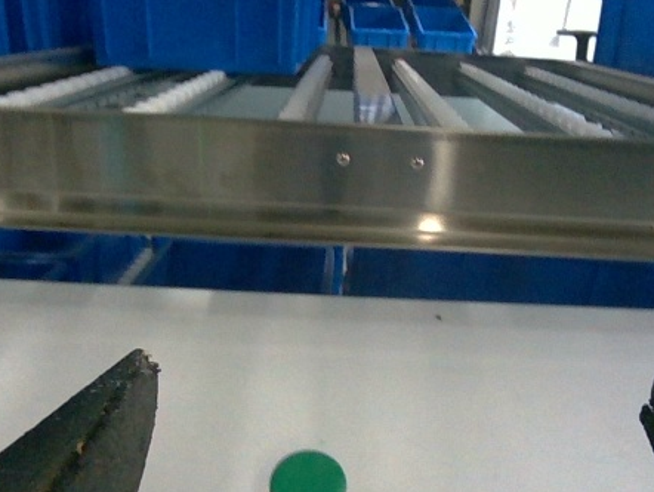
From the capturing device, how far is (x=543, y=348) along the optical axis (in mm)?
495

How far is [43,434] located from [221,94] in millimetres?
834

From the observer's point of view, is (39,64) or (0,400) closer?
(0,400)

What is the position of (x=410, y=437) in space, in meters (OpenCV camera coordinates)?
(0.058, 0.132, 0.408)

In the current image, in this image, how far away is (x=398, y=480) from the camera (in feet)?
1.241

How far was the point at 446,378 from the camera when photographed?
0.458 meters

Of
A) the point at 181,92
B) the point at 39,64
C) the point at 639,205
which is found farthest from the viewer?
the point at 39,64

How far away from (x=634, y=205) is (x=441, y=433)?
0.769ft

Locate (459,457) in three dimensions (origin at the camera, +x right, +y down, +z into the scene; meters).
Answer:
(0.089, 0.142, 0.396)

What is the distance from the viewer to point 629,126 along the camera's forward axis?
748 millimetres

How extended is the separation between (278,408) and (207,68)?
64.6 centimetres

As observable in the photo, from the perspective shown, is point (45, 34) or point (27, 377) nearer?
point (27, 377)

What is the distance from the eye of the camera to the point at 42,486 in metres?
0.069

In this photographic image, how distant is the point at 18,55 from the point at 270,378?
612mm

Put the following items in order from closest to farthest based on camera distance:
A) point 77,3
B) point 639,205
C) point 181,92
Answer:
1. point 639,205
2. point 181,92
3. point 77,3

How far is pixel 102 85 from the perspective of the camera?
80.7 centimetres

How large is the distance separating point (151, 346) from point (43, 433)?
417 mm

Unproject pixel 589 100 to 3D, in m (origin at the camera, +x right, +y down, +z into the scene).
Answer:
(0.405, -0.225, 0.891)

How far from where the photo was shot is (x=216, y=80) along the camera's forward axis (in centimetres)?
85.4

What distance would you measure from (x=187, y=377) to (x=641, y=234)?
37.4cm

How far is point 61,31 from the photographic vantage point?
3.112 feet

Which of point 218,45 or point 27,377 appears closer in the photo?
point 27,377

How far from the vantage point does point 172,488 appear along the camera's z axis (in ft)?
1.209
